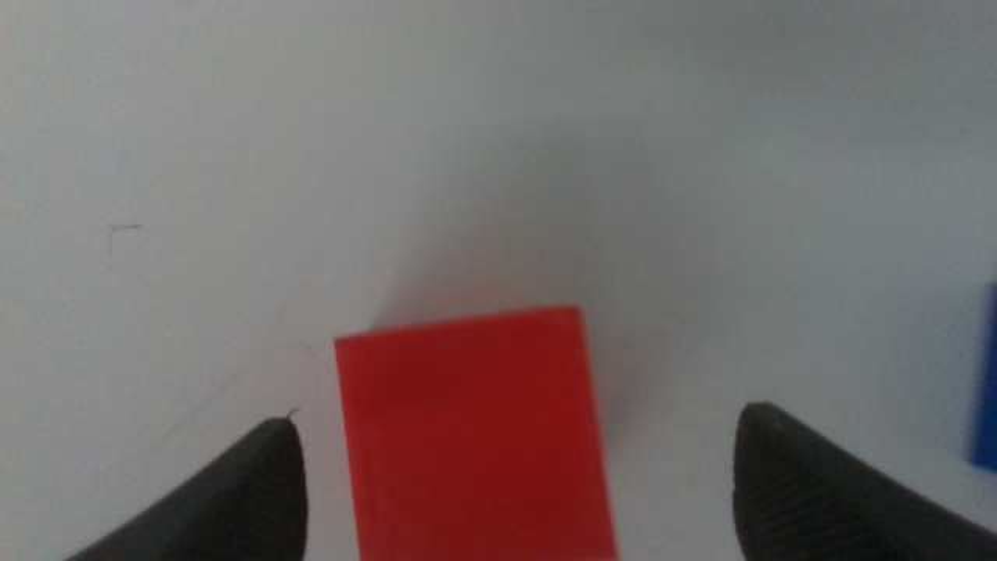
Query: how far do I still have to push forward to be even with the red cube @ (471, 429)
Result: about 25 millimeters
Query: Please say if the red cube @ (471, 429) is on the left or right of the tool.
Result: left
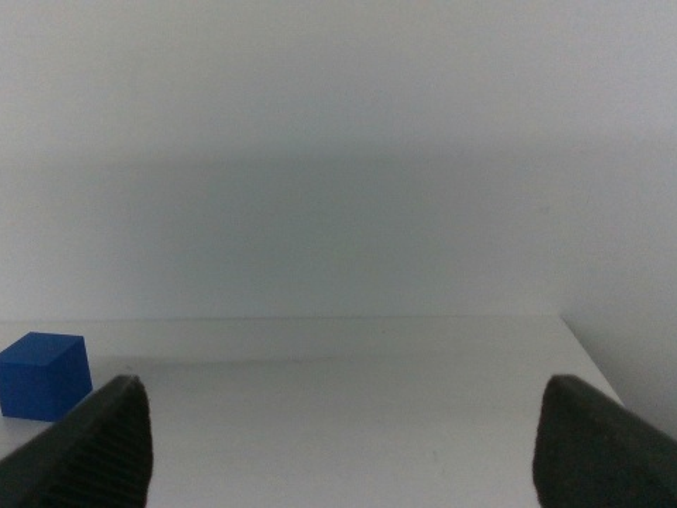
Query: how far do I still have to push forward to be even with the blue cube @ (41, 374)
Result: about 319 millimeters
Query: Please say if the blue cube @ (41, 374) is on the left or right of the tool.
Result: left
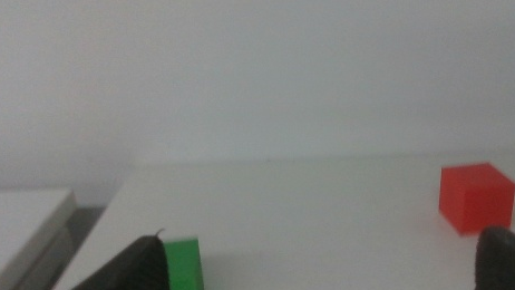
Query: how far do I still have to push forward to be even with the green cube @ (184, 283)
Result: about 193 millimeters
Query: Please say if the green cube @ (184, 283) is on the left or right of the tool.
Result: left
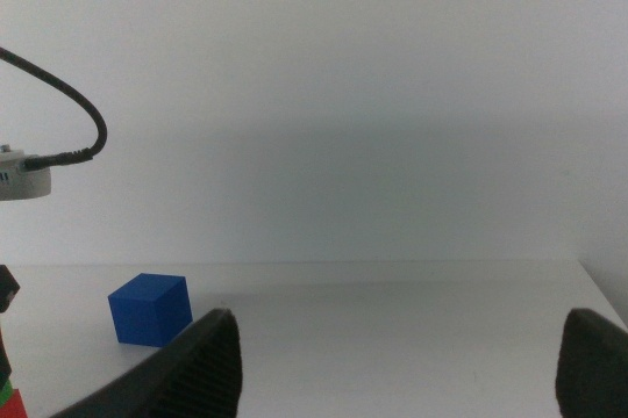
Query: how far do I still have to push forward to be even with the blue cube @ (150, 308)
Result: about 320 millimeters
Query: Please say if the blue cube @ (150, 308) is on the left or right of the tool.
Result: left
